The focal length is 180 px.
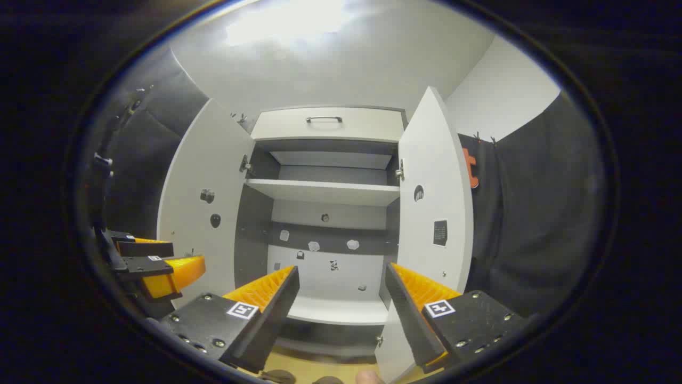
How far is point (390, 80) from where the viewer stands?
1729 mm

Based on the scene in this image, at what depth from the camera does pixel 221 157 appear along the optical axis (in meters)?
0.34

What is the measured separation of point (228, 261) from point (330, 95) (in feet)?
8.09

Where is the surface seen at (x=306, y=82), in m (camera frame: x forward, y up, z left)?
(1.782, 1.684, 0.461)

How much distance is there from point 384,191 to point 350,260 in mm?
372

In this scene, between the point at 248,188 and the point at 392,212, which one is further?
the point at 392,212

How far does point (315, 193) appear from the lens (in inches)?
21.74

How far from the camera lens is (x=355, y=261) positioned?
0.65 m

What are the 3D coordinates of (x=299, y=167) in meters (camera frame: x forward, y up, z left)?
(0.748, 0.142, 0.191)

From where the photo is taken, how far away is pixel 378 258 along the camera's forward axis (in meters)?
0.64

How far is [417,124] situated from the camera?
1.050 ft

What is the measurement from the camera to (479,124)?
1.23 m

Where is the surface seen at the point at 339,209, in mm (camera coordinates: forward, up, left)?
(707, -65, 8)

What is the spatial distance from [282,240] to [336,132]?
20.92 inches

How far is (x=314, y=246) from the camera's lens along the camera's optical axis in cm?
67.1

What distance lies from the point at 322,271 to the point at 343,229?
224 mm

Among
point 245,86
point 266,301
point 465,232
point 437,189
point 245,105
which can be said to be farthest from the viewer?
point 245,105

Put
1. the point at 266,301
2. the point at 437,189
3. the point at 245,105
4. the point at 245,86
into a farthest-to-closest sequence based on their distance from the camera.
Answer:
the point at 245,105, the point at 245,86, the point at 437,189, the point at 266,301

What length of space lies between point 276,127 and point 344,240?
0.55 m

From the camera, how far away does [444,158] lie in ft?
0.73

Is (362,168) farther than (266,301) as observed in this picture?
Yes

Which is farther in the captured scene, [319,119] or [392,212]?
[392,212]

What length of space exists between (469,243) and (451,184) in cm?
9.4
